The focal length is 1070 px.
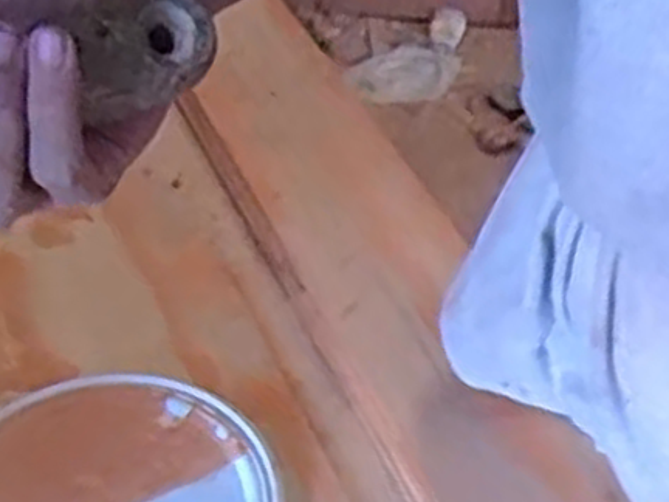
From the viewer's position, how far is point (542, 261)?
1.534 feet

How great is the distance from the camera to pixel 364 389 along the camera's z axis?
1.901ft

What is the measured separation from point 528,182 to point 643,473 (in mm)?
135

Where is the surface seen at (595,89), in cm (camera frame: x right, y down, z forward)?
(6.9, -4.2, 29.9)

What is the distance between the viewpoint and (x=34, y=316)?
60.6 cm

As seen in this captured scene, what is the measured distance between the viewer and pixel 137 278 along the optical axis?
642 millimetres

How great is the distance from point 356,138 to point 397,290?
0.13 m

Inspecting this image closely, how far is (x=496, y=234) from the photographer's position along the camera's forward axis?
50.6cm

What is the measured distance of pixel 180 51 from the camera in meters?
0.32

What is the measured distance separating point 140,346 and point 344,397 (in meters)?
0.13

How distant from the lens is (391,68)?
2385 millimetres

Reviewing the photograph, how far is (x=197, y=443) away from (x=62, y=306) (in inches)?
5.10

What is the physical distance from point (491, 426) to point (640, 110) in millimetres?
288

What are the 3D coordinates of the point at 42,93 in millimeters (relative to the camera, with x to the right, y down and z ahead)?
(-76, -40, 278)

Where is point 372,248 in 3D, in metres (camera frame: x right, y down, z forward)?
(0.022, 0.000, 0.649)

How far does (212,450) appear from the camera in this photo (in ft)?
1.80

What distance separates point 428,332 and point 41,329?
0.726 feet

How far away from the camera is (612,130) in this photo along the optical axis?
0.30m
